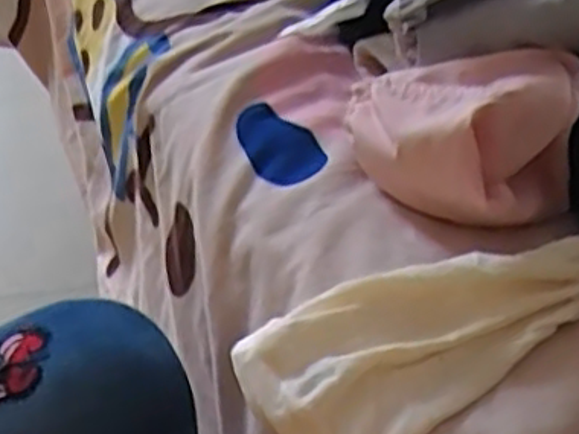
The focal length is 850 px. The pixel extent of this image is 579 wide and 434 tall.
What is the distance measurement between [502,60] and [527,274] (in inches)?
4.35

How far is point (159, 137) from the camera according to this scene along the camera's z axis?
0.508 metres

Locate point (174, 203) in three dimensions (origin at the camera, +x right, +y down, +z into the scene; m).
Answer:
(-0.065, -0.008, 0.481)

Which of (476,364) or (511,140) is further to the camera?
(511,140)

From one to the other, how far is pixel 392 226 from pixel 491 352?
0.085 m

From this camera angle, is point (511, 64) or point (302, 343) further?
point (511, 64)

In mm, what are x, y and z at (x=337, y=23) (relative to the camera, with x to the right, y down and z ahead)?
(29, -116, 512)

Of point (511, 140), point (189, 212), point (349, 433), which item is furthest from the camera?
point (189, 212)

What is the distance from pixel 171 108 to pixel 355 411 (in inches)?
9.40

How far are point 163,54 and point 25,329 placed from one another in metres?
0.232

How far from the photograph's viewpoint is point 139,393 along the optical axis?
0.352 m

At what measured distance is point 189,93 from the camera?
0.494 m

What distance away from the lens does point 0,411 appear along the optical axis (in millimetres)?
333

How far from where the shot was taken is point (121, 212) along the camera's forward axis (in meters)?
0.597

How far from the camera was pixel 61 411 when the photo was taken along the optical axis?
0.338 meters

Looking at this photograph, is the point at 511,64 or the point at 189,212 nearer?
the point at 511,64

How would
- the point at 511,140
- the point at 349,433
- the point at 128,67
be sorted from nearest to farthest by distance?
1. the point at 349,433
2. the point at 511,140
3. the point at 128,67

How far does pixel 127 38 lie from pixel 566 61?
0.950 ft

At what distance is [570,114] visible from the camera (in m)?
0.396

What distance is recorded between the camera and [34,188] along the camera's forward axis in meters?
1.457

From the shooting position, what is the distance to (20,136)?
1354mm

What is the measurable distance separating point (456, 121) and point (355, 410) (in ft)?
0.436

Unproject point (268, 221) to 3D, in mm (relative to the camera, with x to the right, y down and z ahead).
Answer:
(-10, 2, 414)
